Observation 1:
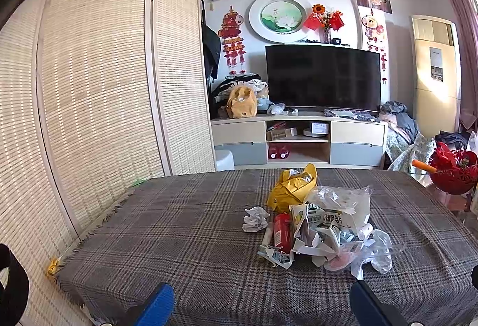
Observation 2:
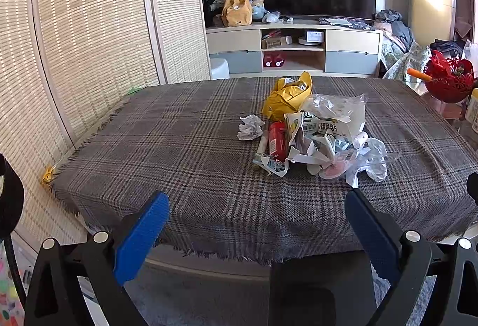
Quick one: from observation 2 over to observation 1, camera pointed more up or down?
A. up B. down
A. up
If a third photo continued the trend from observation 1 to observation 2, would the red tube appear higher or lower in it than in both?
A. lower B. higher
B. higher
